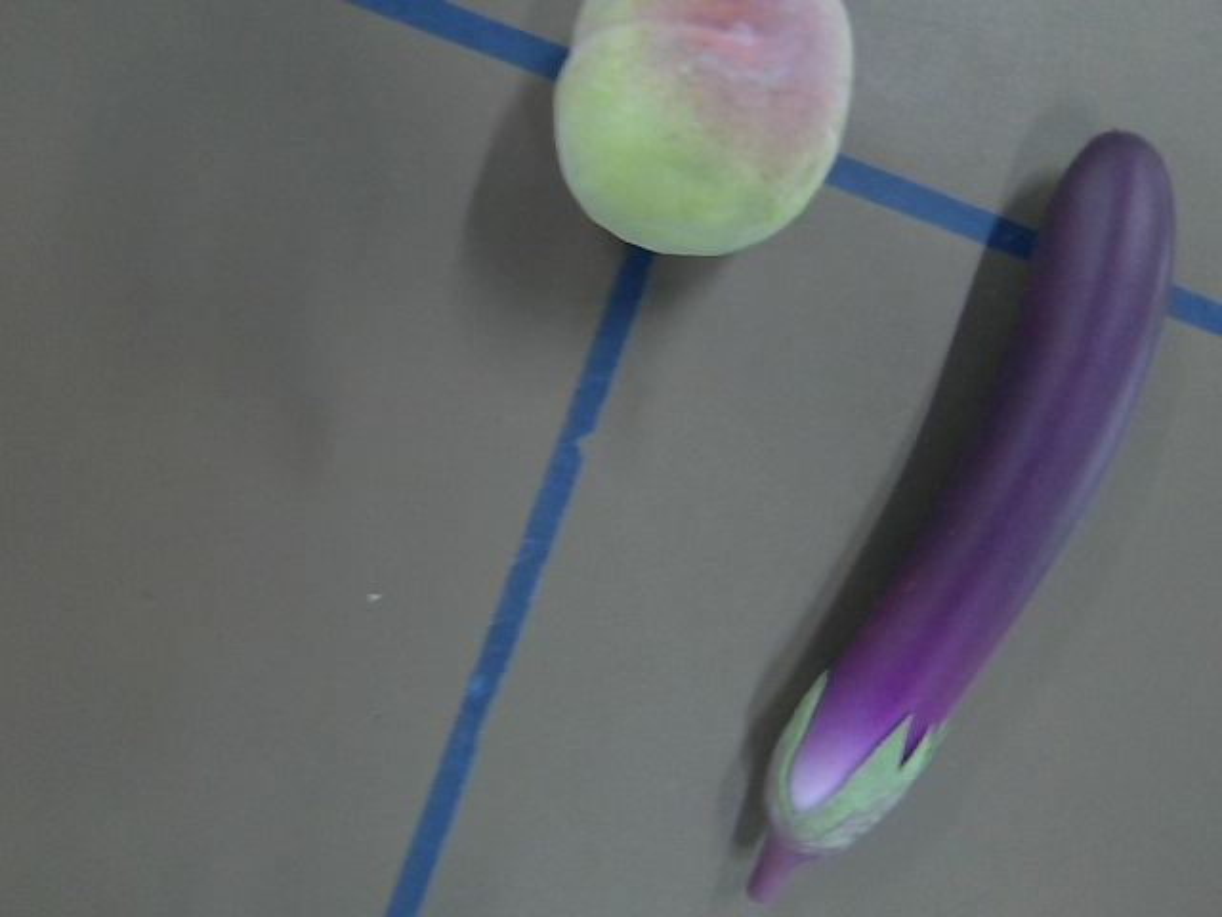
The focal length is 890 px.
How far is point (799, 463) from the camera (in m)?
0.283
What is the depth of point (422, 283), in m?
0.265
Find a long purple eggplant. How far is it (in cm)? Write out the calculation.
Position in the image: (860, 740)
Opposite edges: (815, 857), (1164, 164)
Apparent size = √((1164 − 815)² + (857 − 164)²) = 776 px
Actual size ≈ 23.1 cm
Depth = focal length × actual size ÷ apparent size = 890 × 23.1 ÷ 776 = 26.5 cm
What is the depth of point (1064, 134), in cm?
27.9
